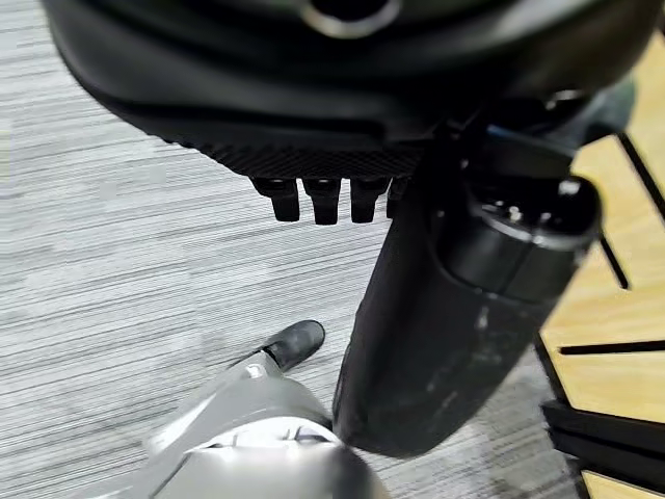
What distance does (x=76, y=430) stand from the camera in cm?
52.0

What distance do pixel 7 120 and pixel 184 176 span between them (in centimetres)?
40.6

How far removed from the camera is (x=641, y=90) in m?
0.354

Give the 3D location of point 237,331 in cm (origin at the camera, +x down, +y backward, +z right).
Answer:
(12.4, -59.2, -20.7)

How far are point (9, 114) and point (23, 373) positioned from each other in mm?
560

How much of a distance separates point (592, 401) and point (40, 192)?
3.678 ft

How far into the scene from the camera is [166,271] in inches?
24.01

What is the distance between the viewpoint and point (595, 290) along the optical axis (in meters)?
0.489

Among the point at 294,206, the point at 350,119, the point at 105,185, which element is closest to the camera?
the point at 350,119

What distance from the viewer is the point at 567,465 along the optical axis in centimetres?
61.5

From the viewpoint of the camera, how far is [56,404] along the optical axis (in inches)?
20.76

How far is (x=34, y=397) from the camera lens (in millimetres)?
526

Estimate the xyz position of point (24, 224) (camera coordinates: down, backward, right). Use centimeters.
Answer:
(-8.1, -60.4, -62.6)

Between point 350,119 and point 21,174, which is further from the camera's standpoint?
point 21,174

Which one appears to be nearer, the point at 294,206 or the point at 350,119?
the point at 350,119

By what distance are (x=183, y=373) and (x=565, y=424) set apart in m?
0.724

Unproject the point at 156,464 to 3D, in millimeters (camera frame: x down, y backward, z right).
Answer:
(99, -158, -95)

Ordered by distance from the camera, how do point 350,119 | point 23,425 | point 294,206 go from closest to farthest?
point 350,119 < point 294,206 < point 23,425

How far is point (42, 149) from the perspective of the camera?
65.2cm

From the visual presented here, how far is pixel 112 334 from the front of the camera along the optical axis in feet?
1.866

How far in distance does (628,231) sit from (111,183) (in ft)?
2.939

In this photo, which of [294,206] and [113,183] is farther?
[113,183]

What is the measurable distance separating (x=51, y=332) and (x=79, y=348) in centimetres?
6.1
